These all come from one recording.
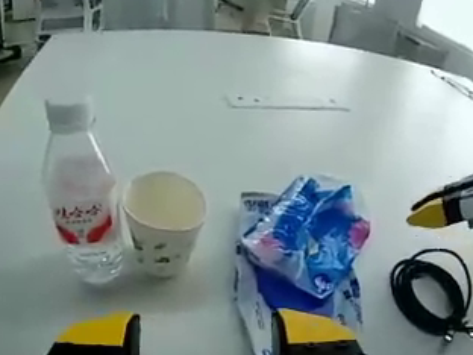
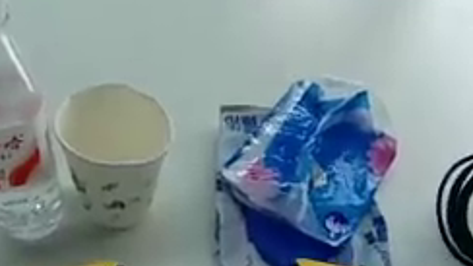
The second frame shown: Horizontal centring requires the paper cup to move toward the right.
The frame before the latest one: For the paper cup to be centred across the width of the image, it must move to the right.
